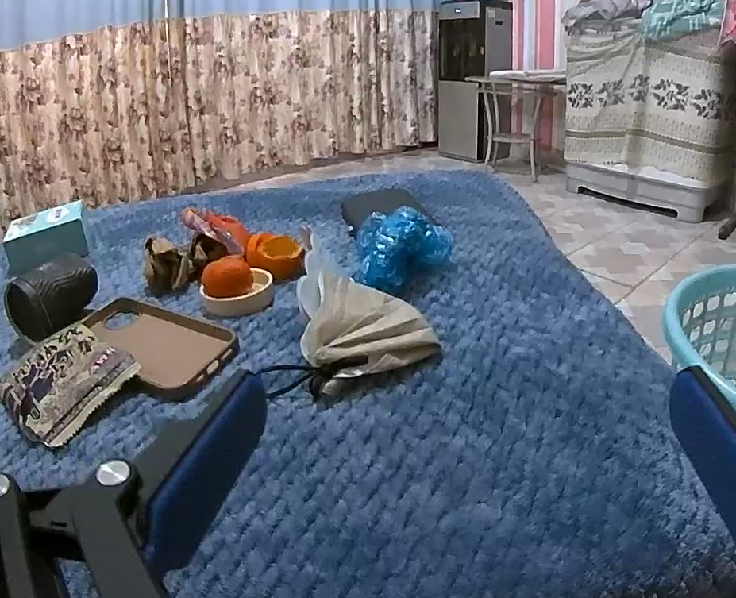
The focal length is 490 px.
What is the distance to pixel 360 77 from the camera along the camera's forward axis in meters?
2.824

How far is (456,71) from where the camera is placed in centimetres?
282.4

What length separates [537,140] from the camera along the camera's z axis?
262.8 cm

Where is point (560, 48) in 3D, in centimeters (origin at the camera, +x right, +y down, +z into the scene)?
(109.8, -147.4, 244.5)

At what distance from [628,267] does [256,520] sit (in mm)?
1557

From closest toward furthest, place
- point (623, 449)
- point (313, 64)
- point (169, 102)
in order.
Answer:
point (623, 449) < point (169, 102) < point (313, 64)

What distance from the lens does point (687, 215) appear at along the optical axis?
1.766m

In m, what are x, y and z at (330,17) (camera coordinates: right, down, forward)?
(-0.284, -1.633, 2.556)

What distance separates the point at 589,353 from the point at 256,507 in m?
0.221

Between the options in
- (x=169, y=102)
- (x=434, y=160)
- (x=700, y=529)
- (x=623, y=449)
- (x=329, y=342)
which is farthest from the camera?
(x=434, y=160)

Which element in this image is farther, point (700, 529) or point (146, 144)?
point (146, 144)

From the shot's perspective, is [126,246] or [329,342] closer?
[329,342]

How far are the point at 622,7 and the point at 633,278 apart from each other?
1.233 meters

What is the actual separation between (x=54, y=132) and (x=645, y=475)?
8.689 ft

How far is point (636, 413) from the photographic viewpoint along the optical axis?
0.240m

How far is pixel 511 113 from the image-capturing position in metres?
2.711

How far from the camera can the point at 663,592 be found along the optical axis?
0.154 metres

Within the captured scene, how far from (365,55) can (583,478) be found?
9.881 feet

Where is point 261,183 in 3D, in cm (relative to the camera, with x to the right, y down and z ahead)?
(-63.3, -65.0, 275.2)

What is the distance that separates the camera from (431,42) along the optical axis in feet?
9.588

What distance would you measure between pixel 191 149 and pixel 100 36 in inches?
32.29

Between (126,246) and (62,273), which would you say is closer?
(62,273)

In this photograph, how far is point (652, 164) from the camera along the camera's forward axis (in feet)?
5.934
